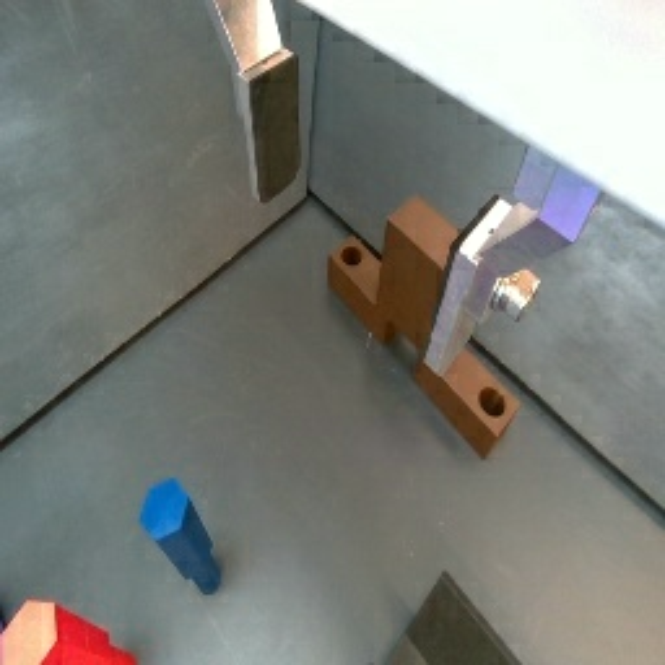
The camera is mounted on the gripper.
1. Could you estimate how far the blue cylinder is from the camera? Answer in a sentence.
The blue cylinder sits about 0.190 metres away.
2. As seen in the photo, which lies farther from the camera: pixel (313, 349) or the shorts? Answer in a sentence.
I don't see the shorts anywhere in the frame.
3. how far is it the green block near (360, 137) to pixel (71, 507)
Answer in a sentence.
I can't tell, because I don't see any green block.
